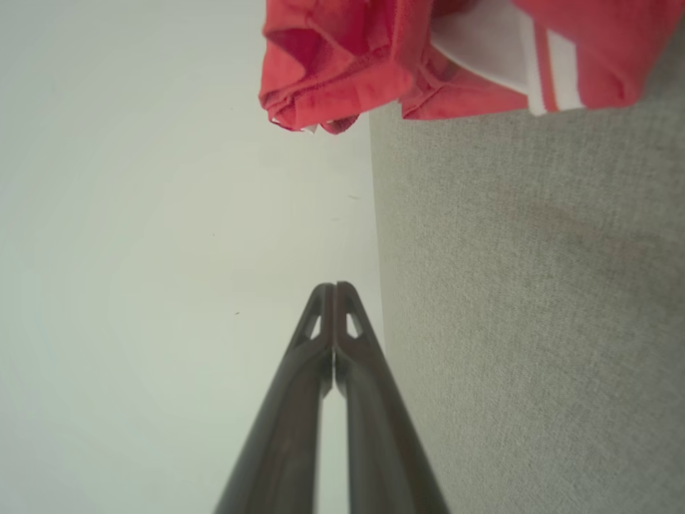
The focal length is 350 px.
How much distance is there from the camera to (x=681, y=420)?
0.320ft

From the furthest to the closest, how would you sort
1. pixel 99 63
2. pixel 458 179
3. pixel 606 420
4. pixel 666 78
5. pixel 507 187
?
pixel 99 63 > pixel 458 179 > pixel 507 187 > pixel 606 420 > pixel 666 78

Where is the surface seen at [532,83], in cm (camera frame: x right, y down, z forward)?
(5.4, -4.9, 9.6)

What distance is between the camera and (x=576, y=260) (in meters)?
0.12

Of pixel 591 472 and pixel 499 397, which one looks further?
pixel 499 397

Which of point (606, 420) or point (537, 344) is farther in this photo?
point (537, 344)

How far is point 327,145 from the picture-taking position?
51.1cm

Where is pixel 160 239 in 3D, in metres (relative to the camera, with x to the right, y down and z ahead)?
(-0.273, -0.027, 0.523)

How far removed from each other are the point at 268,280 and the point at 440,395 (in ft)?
1.12

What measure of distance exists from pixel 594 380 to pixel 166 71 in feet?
1.76

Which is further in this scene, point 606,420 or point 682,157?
point 606,420

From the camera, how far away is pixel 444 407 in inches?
11.63

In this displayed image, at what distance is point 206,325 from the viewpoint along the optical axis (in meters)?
0.57

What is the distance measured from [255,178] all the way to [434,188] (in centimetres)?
34.7

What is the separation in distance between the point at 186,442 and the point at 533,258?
2.305 ft

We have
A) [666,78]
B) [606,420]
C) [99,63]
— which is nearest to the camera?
[666,78]

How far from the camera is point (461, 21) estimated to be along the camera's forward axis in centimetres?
11.1

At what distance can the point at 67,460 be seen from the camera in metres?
0.61

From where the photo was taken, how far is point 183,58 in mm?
443

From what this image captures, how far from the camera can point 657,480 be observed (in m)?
0.11

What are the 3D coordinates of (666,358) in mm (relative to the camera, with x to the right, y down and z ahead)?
(96, 30, 99)

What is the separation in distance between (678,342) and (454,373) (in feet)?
0.57

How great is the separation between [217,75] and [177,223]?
0.22 m
